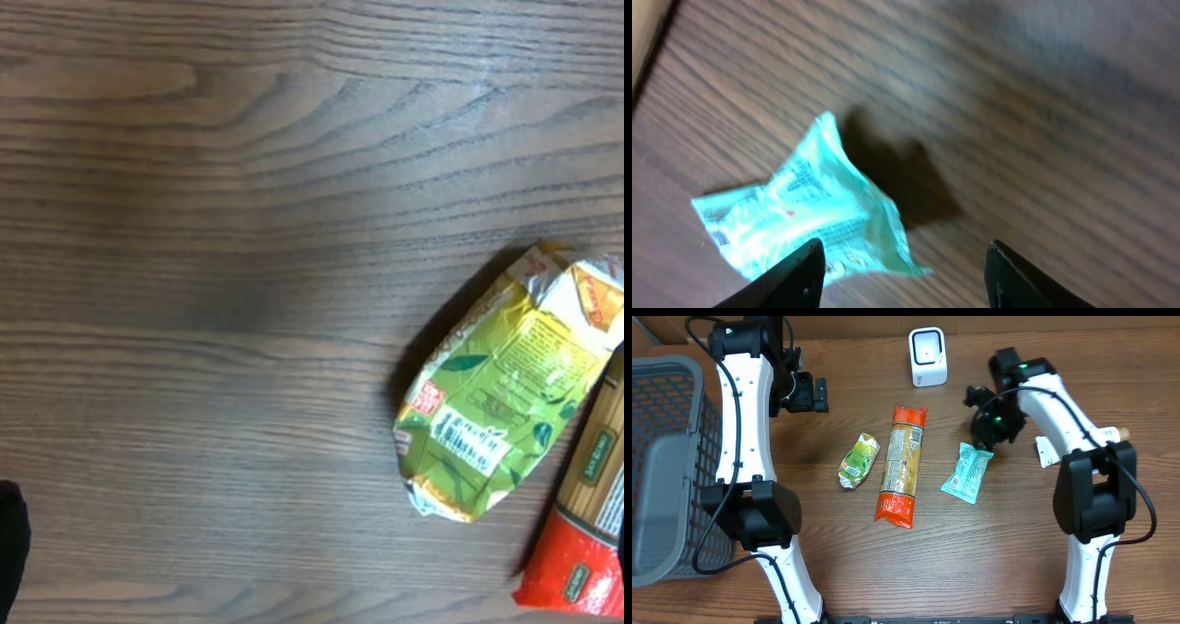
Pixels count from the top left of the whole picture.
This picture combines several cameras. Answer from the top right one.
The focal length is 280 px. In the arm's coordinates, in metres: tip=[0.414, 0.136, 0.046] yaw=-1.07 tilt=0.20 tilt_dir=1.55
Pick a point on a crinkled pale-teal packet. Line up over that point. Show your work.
Crinkled pale-teal packet: pixel (804, 217)
Spot straight below the gripper: (921, 188)
Error right in the picture ≈ -0.053 m
Error up in the picture ≈ -0.007 m
Picture right, in the arm's axes = (cos(yaw), sin(yaw)) = (cos(-1.07), sin(-1.07)) = (0.480, -0.877)
Picture up, in the arm's axes = (-sin(yaw), cos(yaw)) = (0.877, 0.480)
Move = error right × picture right + error up × picture up = -0.053 × (0.480, -0.877) + (-0.007) × (0.877, 0.480) = (-0.032, 0.043) m
Target = tip + move = (0.414, 0.136) + (-0.032, 0.043) = (0.382, 0.179) m
Distance to move = √((-0.032)² + 0.043²) = 0.054 m
Already lined up (within 0.02 m)? 0.054 ≥ 0.02, so no
